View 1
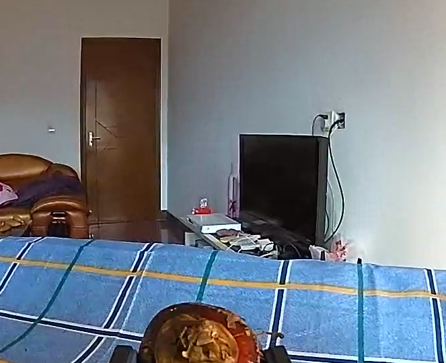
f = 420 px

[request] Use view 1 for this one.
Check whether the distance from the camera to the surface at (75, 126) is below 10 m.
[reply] yep
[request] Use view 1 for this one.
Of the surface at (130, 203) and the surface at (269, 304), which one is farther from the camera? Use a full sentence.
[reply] Measured from the camera, the farther of the surface at (269, 304) and the surface at (130, 203) is the surface at (130, 203).
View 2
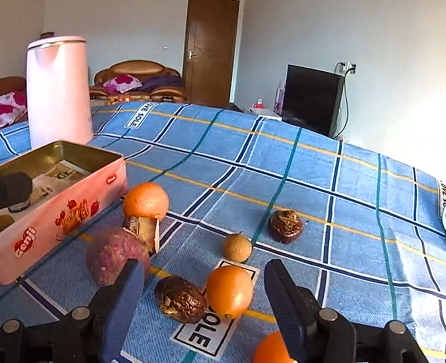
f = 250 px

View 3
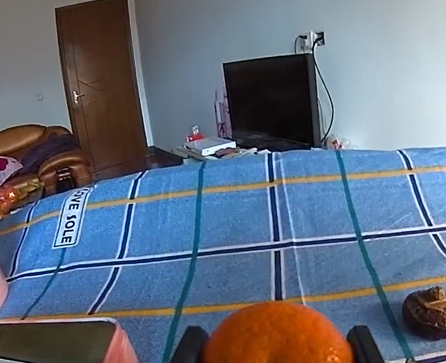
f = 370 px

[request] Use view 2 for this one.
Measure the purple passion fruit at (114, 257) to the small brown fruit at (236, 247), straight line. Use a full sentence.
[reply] The purple passion fruit at (114, 257) and the small brown fruit at (236, 247) are 0.10 m apart.
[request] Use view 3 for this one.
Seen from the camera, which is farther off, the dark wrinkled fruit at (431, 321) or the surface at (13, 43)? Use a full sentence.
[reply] Between the dark wrinkled fruit at (431, 321) and the surface at (13, 43), the one lying at greater depth is the surface at (13, 43).
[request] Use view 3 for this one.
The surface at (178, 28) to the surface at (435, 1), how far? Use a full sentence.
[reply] The straight-line distance between the surface at (178, 28) and the surface at (435, 1) is 2.42 m.
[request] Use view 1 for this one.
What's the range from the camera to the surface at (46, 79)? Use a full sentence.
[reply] The surface at (46, 79) sits 4.02 m from the camera.
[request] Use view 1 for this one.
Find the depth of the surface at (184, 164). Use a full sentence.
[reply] Relative to the camera, the surface at (184, 164) sits at a depth of 3.96 m.
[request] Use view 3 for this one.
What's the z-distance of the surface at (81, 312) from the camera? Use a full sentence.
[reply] The camera is separated from the surface at (81, 312) by 0.28 m.
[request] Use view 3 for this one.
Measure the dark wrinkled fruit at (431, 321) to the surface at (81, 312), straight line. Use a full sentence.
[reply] The direct distance between the dark wrinkled fruit at (431, 321) and the surface at (81, 312) works out to 0.27 m.
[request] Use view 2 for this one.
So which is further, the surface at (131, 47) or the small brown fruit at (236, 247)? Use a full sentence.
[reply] Looking at the surface at (131, 47) and the small brown fruit at (236, 247), the one further back is the surface at (131, 47).
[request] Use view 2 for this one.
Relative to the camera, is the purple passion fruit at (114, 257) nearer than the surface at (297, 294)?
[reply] nope
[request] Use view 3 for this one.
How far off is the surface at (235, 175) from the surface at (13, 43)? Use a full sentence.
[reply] In the real scene, the surface at (13, 43) and the surface at (235, 175) are separated by 4.19 m, point to point.
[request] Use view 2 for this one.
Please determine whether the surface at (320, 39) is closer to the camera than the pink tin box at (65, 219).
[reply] nope
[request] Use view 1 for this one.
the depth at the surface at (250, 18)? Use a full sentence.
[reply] From the lens, the surface at (250, 18) is about 2.55 m away.
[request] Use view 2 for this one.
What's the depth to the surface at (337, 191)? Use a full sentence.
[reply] The estimated depth of the surface at (337, 191) from the camera is 0.36 m.
